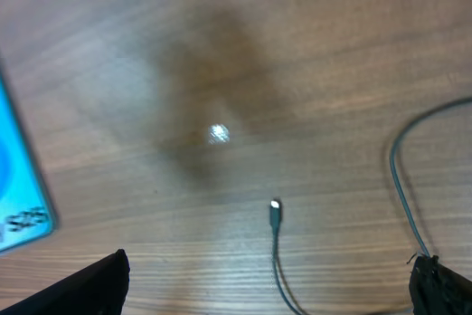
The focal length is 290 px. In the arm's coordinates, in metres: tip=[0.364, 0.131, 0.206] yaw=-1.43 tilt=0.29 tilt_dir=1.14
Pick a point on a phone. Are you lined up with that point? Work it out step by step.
Phone: at (18, 209)
Going straight down, the gripper lands at: (323, 141)
Gap right in the picture ≈ -0.147 m
Gap up in the picture ≈ -0.009 m
Picture right, in the arm's axes = (cos(yaw), sin(yaw)) = (cos(-1.43), sin(-1.43)) = (0.140, -0.990)
Picture up, in the arm's axes = (-sin(yaw), cos(yaw)) = (0.990, 0.140)
Move = gap right × picture right + gap up × picture up = -0.147 × (0.140, -0.990) + (-0.009) × (0.990, 0.140) = (-0.029, 0.144) m
Target = tip + move = (0.364, 0.131) + (-0.029, 0.144) = (0.335, 0.275) m
Distance to move = √((-0.029)² + 0.144²) = 0.147 m
Lined up (within 0.02 m)? 0.147 ≥ 0.02, so no
